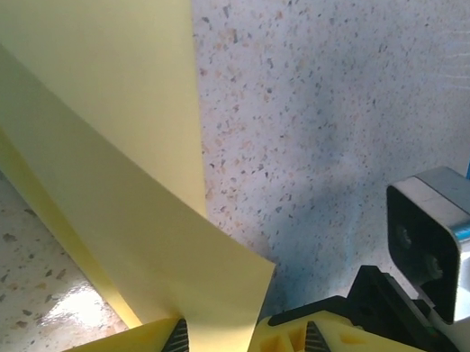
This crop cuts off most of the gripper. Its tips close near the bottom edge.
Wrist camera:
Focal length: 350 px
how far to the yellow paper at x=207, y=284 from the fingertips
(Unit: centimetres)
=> Something like 1.9 centimetres.
